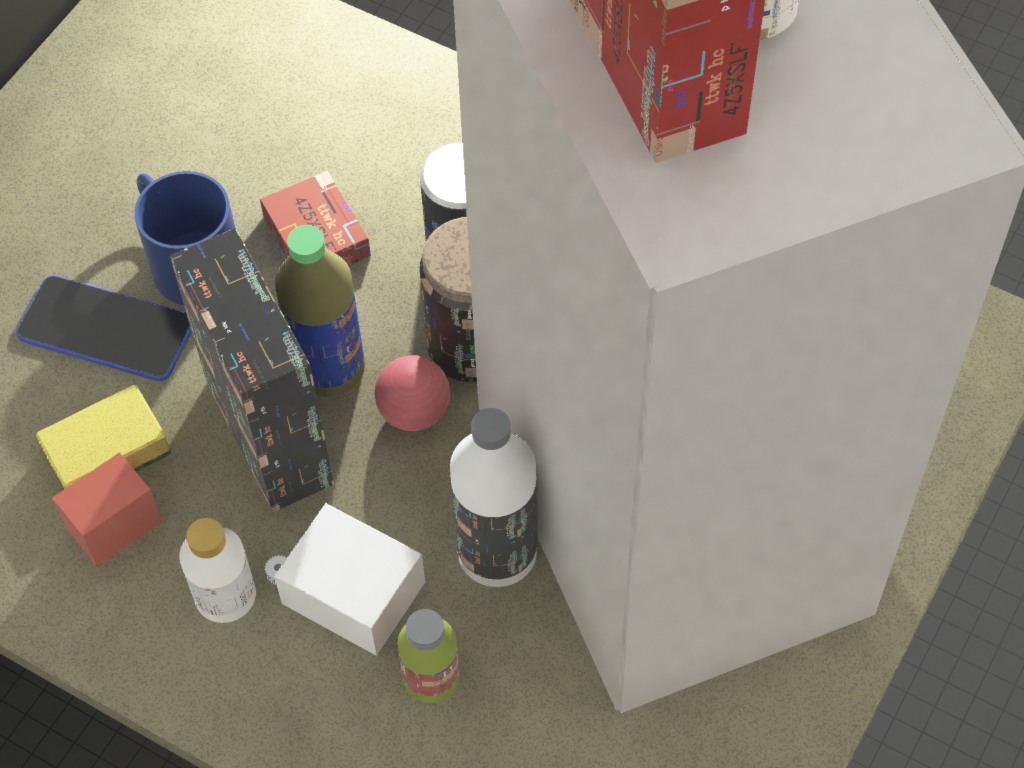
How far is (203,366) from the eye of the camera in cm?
174.1

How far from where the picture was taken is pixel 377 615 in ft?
5.244

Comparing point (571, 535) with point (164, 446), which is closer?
point (571, 535)

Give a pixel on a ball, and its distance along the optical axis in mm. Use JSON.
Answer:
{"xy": [412, 393], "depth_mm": 1699}

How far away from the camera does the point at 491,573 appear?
1.649 metres

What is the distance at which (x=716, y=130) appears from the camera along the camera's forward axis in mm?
1113

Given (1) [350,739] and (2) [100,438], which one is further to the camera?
(2) [100,438]

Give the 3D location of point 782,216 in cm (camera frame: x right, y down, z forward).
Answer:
(15.1, -9.4, 109.8)

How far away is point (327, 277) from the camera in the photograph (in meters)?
1.640

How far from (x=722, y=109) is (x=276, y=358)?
1.843ft

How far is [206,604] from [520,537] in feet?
0.880

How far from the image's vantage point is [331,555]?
5.337 feet

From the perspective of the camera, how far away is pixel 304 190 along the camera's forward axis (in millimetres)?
1853

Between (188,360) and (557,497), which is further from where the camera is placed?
(188,360)

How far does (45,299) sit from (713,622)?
0.711 metres

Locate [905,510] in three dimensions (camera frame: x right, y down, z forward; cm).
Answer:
(29.7, 9.6, 148.3)

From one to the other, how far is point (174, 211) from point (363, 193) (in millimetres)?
183

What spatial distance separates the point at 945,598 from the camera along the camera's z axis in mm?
2517
